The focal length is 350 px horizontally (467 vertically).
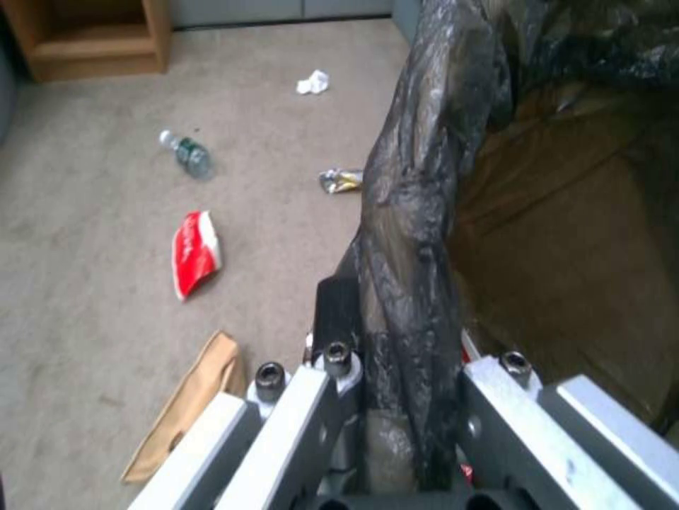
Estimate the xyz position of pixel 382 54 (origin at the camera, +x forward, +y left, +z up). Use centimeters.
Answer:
(132.4, -16.9, 58.3)

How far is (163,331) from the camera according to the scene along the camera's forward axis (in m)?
0.63

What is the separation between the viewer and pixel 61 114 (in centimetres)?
103.0

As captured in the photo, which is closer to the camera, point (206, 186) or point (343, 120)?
point (206, 186)

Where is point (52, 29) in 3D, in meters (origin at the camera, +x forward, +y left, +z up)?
(1.195, 0.986, 0.593)

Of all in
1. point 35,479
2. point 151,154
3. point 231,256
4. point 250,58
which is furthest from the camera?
point 250,58

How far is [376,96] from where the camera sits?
1132 millimetres

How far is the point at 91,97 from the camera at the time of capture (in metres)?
1.09

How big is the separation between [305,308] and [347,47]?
3.240 feet

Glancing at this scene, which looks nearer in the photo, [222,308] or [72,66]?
[222,308]

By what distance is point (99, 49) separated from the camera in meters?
1.14

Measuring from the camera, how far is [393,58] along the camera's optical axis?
1.30 m

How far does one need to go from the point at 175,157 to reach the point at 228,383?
0.59 meters

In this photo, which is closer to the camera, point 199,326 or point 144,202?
point 199,326

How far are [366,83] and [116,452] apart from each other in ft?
3.38

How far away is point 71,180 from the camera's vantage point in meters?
0.87

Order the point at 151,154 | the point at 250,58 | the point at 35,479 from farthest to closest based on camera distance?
the point at 250,58 > the point at 151,154 > the point at 35,479

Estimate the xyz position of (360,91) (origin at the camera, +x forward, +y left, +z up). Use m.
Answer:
(1.147, -0.072, 0.412)

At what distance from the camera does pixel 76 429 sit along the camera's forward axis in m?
0.54

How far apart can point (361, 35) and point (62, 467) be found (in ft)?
4.52

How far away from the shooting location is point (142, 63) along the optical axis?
118.3 cm

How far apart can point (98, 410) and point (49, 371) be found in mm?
127

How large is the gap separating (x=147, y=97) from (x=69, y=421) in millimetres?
821
